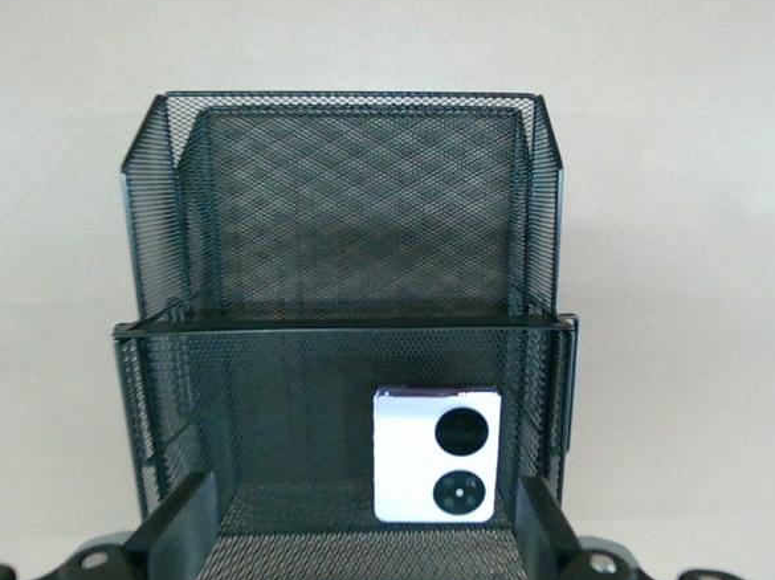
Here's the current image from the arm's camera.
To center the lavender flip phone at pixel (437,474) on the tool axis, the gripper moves 1.2 inches to the right and 2.3 inches down.
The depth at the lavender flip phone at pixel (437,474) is 11.9 inches.
